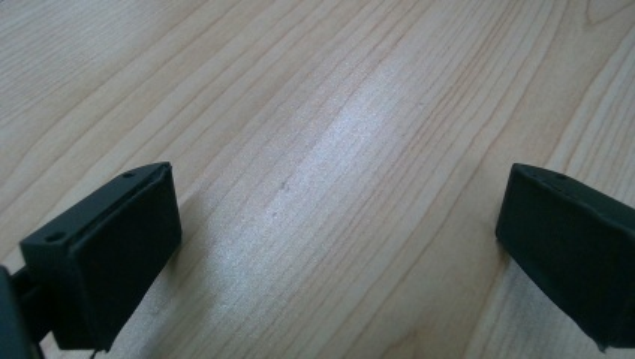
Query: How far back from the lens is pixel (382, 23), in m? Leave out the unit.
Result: 0.130
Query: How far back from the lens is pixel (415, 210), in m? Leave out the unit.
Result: 0.100
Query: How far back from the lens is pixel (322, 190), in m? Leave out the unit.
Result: 0.102
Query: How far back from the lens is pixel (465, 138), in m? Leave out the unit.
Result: 0.110
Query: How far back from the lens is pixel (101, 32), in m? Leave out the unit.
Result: 0.127
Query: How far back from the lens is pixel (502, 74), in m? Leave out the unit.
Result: 0.121
